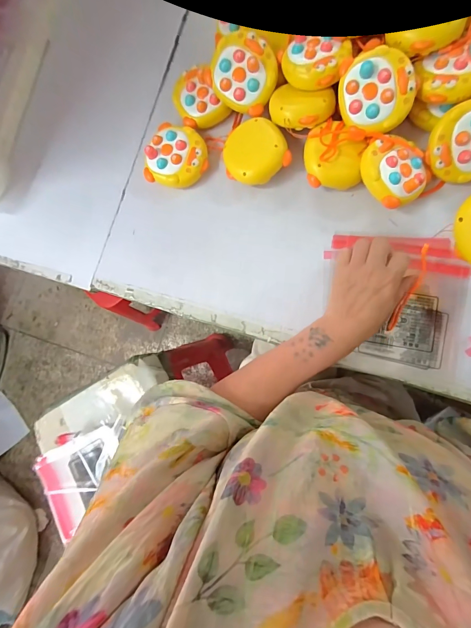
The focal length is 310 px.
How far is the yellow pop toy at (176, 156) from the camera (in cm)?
42.9
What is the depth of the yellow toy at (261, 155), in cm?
41.5
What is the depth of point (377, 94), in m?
0.346
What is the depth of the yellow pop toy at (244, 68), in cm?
40.5
